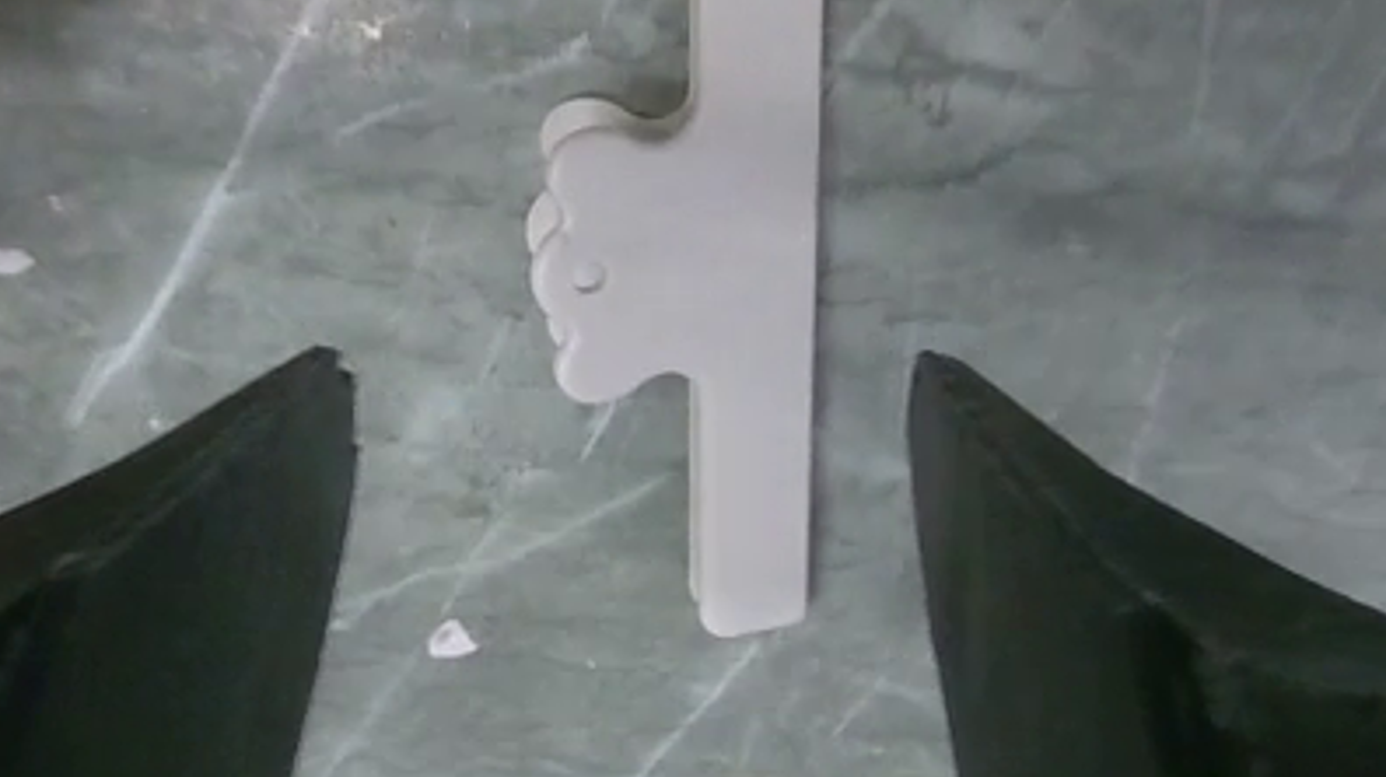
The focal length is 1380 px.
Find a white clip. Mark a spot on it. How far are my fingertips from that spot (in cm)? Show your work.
Where the fingertips would meet: pixel (628, 373), depth ≈ 14.9 cm
White clip: pixel (670, 225), depth ≈ 21.6 cm
Ahead = object depth - fingertip depth = 21.6 - 14.9 = 6.7 cm
Right of the fingertips ≈ 0.4 cm
Down from the fingertips ≈ -1.5 cm
Straight-line distance = √(ahead² + right² + down²) = √(6.7² + 0.4² + (-1.5)²) = 6.9 cm
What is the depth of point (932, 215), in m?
0.226
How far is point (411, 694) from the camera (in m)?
0.268
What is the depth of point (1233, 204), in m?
0.223
